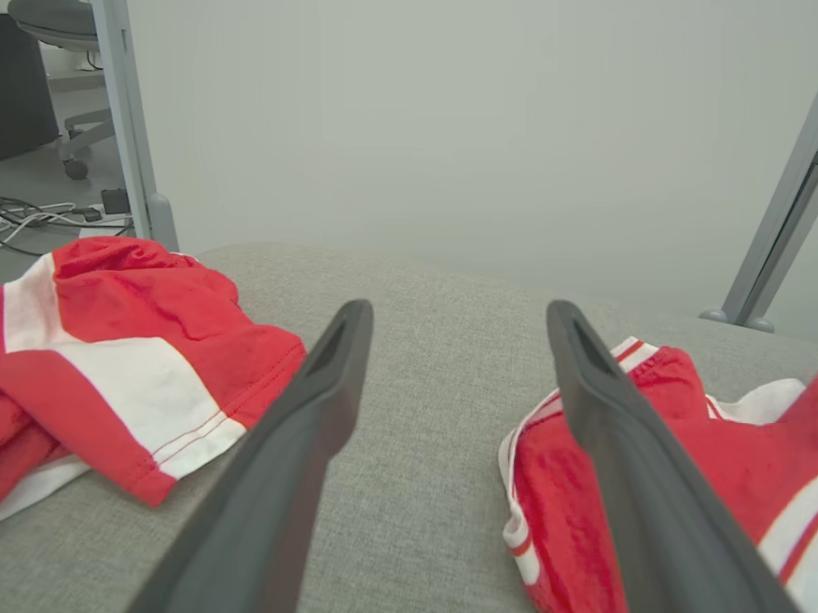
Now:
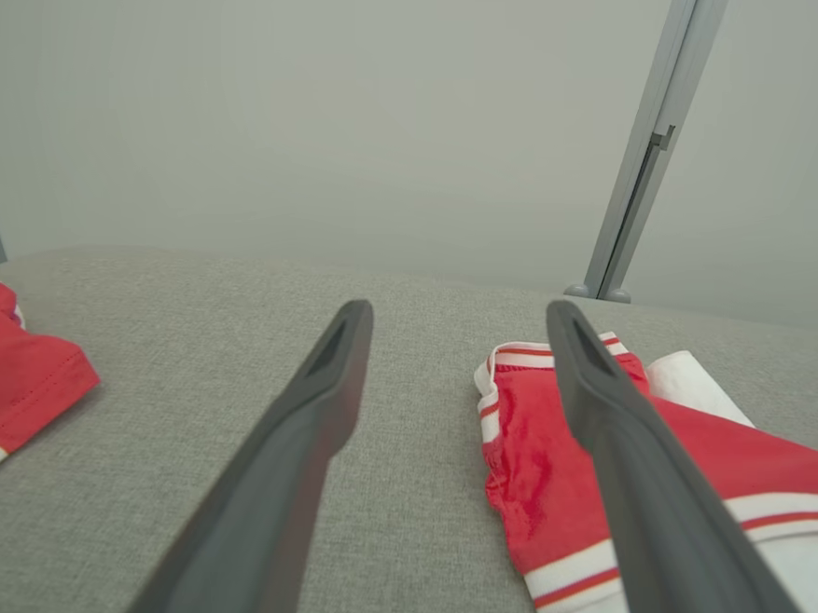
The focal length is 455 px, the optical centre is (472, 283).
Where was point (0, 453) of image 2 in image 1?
[241, 428]
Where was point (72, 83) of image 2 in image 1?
[250, 95]
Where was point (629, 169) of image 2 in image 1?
[786, 188]
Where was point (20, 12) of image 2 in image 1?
[212, 31]
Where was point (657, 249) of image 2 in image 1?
[810, 276]
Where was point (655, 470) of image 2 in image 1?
on the gripper
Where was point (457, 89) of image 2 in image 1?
[605, 103]
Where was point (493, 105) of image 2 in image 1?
[641, 119]
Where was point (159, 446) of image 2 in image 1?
[371, 438]
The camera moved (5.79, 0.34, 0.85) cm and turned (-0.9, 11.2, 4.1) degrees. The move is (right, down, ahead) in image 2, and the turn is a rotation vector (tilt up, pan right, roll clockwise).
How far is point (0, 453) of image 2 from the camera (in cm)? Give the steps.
In image 1: (241, 428)
Lens distortion: too large to triangulate
Depth by eye ≈ 19.0 cm
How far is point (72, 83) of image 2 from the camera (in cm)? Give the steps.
In image 1: (250, 95)
Lens distortion: too large to triangulate
Depth by eye ≈ 58.8 cm
